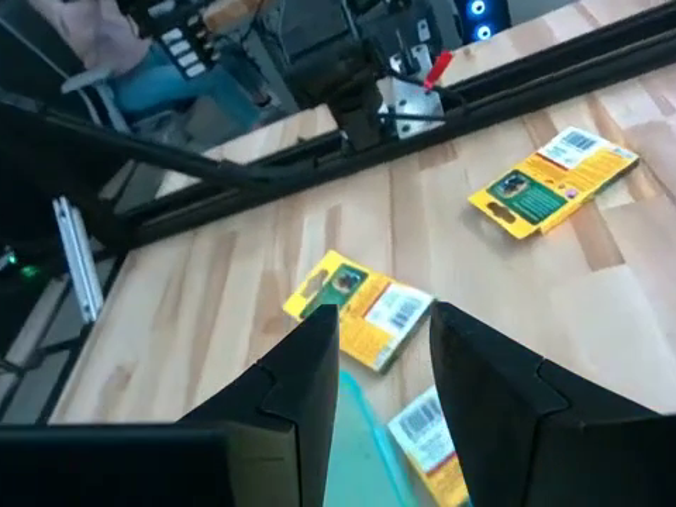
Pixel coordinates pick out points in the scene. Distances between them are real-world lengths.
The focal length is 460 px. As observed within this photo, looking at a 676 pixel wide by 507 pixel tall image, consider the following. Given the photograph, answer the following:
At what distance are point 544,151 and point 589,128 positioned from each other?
50mm

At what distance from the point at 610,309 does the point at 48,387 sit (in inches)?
88.89

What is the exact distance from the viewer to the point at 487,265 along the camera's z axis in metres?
0.355

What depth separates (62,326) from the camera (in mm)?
2257

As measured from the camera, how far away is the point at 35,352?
221.3 cm

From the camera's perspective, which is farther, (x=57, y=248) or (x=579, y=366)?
(x=57, y=248)

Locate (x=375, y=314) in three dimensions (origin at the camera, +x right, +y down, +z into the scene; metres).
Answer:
(0.029, 0.048, 0.359)

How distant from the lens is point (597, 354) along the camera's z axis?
0.276m

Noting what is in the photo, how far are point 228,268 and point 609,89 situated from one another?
1.370ft

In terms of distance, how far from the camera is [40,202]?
69.6 centimetres

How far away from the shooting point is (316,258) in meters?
0.449

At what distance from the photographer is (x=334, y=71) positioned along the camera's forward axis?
423 mm

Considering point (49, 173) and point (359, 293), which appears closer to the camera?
point (359, 293)

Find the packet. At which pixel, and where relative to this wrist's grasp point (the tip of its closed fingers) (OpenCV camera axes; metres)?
(358,309), offset (0.003, 0.027, 0.260)

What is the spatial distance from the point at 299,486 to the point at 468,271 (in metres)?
0.316

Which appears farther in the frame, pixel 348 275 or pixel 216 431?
pixel 348 275

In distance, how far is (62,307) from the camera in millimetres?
2387

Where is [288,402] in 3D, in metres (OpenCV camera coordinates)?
(-0.007, 0.020, 0.063)
